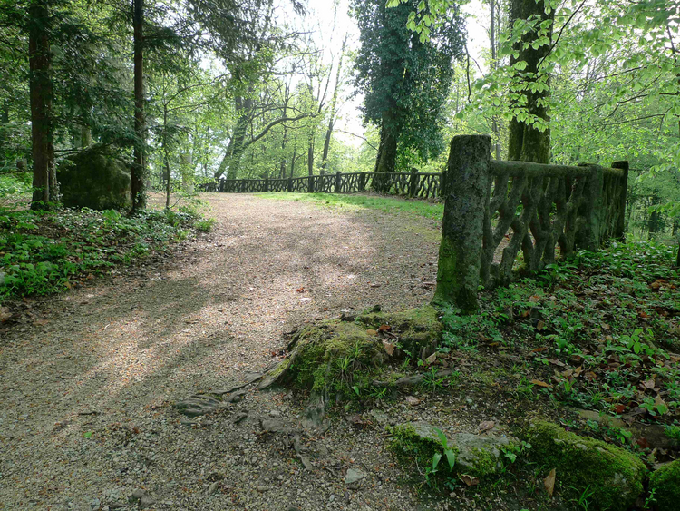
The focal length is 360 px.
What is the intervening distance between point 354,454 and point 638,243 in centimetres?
716

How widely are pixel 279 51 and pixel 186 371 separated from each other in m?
10.0

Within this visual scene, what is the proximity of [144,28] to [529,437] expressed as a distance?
10266 millimetres

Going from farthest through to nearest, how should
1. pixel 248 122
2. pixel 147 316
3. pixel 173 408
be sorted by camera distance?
pixel 248 122 → pixel 147 316 → pixel 173 408

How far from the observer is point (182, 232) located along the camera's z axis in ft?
26.1

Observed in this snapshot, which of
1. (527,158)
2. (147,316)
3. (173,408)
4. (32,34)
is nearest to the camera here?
(173,408)

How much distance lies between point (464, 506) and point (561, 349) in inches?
73.4

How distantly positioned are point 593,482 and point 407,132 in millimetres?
17428

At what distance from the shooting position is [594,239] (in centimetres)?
571

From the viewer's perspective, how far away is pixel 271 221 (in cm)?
1046

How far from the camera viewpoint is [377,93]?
1712 cm

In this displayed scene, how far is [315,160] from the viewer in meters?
40.8

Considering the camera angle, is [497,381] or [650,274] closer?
[497,381]

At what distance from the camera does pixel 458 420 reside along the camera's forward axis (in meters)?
2.45

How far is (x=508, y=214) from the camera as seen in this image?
4.19 metres

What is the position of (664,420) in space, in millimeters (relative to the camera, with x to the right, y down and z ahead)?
(2118, 1078, 2369)

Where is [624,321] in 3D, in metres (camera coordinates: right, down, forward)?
(2.85, 0.66, 3.63)

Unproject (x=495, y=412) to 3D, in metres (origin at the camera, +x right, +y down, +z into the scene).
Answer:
(1.08, 1.09, 2.51)

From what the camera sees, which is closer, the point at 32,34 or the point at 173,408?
the point at 173,408

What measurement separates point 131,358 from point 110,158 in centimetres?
687

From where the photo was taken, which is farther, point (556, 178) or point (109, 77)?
point (109, 77)

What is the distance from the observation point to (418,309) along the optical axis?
12.0 feet

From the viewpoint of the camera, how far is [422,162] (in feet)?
62.4
